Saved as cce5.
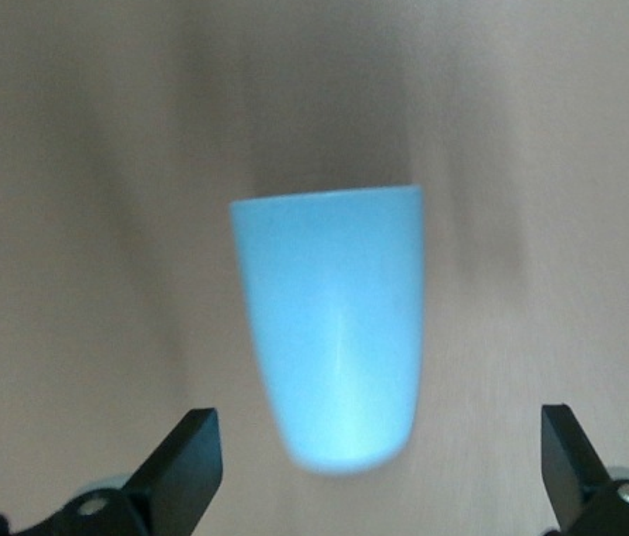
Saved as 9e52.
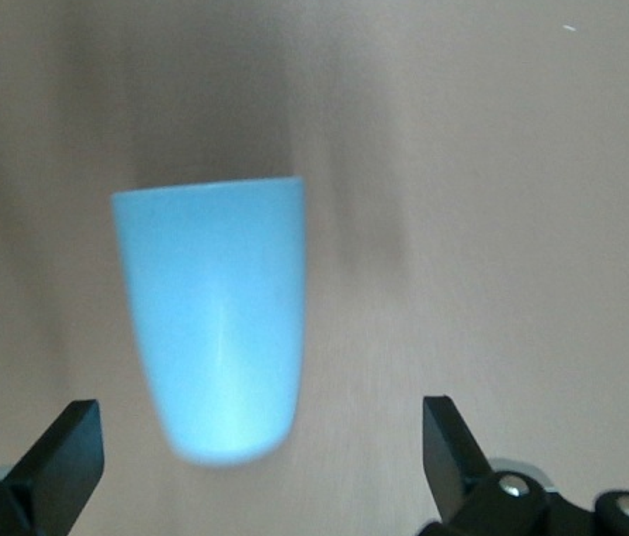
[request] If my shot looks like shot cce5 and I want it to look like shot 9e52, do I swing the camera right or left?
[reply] right
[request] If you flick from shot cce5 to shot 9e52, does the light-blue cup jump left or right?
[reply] left
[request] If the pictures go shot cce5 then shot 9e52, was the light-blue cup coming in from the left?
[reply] no
